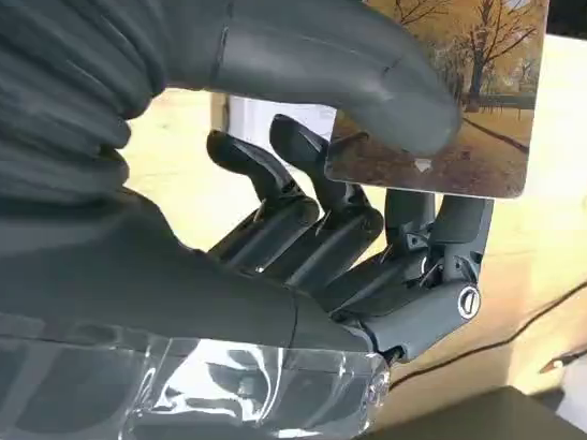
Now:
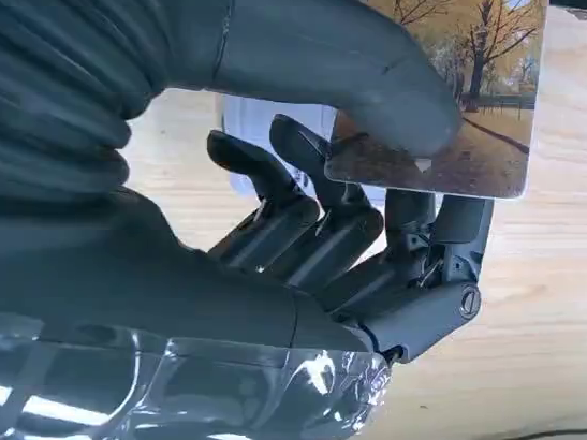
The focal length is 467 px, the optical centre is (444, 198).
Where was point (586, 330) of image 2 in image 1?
[488, 261]
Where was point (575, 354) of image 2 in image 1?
[482, 283]
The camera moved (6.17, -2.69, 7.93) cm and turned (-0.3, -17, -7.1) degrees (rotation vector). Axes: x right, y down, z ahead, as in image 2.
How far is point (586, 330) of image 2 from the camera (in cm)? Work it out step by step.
Same point in image 1: (488, 261)
Lens distortion: small
With the camera's turn undone = (488, 261) rotated by (0.3, 17, 7.1) degrees = (627, 277)
Parallax in y = 277 - 330 = -53 px
Pixels from centre = 277 - 198 = 79 px
Depth = (focal length * move down - pixels from centre * move ahead) / parallax = (467 * (-2.69) - 79 * 7.93) / (-53) = (-1256.23 - 626.47) / (-53) = -1882.7 / (-53) = 35.5 cm
